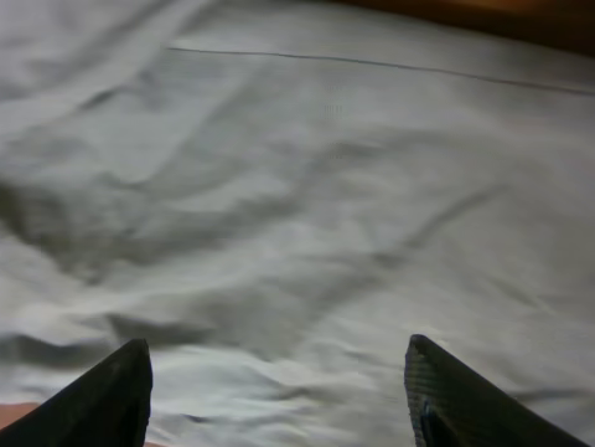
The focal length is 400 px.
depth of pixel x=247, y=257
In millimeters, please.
~204 millimeters

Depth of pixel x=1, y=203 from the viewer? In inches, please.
~9 inches

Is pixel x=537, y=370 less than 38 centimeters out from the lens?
Yes

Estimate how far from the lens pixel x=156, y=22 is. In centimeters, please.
~16 centimeters

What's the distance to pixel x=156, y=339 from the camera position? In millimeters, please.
~252 millimeters

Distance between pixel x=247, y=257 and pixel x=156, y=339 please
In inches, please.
~4 inches

